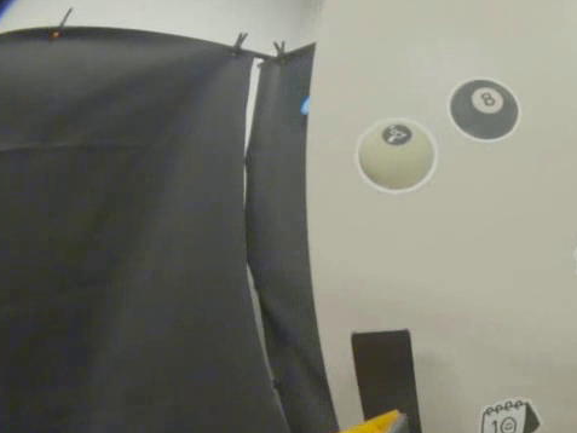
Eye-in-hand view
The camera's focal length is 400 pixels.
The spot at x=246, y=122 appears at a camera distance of 1.269 meters.
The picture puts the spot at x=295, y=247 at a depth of 1.079 meters.
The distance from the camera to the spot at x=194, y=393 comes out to 0.989 meters.
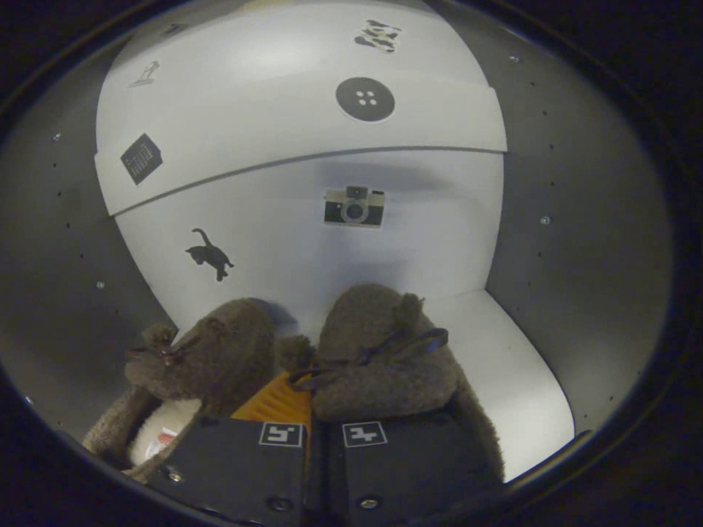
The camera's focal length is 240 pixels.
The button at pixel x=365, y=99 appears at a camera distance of 0.119 meters.
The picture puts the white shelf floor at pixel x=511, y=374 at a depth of 0.141 meters.
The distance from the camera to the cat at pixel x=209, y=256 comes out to 0.167 meters.
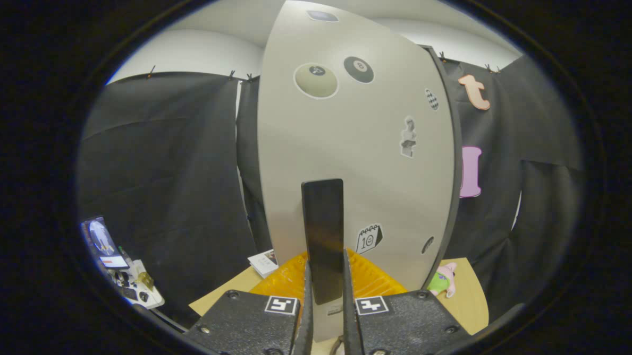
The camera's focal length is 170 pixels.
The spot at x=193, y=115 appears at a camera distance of 0.856 meters.
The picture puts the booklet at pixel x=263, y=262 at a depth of 0.642 meters.
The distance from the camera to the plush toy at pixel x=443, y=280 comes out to 0.387 meters.
